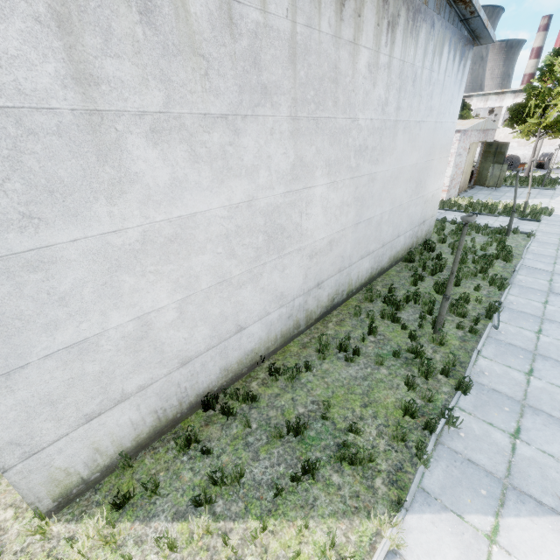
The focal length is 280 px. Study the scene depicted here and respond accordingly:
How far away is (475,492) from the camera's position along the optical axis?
432 centimetres

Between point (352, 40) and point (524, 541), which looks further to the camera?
point (352, 40)

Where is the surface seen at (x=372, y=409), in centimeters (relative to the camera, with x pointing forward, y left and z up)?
(566, -187, -263)

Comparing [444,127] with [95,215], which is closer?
[95,215]

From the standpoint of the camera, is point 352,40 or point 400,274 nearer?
point 352,40

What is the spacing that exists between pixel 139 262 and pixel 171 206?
953mm

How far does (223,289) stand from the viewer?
532 centimetres

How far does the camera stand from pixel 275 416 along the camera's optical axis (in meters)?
5.61

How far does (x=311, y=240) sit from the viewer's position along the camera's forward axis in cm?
693

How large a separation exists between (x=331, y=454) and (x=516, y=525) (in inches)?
104

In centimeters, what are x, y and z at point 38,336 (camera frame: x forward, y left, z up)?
(341, 295, -69)

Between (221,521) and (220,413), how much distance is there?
177cm

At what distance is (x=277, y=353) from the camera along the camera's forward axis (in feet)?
23.8

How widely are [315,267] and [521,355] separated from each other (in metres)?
5.47

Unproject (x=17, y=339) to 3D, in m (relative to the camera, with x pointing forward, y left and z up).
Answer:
(3.27, 3.07, -0.70)

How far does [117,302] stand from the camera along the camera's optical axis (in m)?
3.98

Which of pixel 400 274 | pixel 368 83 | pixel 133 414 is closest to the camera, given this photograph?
pixel 133 414

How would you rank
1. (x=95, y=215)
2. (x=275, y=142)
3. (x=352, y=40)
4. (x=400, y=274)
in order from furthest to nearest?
(x=400, y=274) > (x=352, y=40) > (x=275, y=142) > (x=95, y=215)

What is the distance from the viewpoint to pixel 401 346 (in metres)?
7.33

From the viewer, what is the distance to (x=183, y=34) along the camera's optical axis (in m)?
3.59

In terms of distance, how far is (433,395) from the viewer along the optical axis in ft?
18.5

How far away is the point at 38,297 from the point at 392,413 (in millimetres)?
6097

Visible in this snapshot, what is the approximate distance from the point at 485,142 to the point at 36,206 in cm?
3381
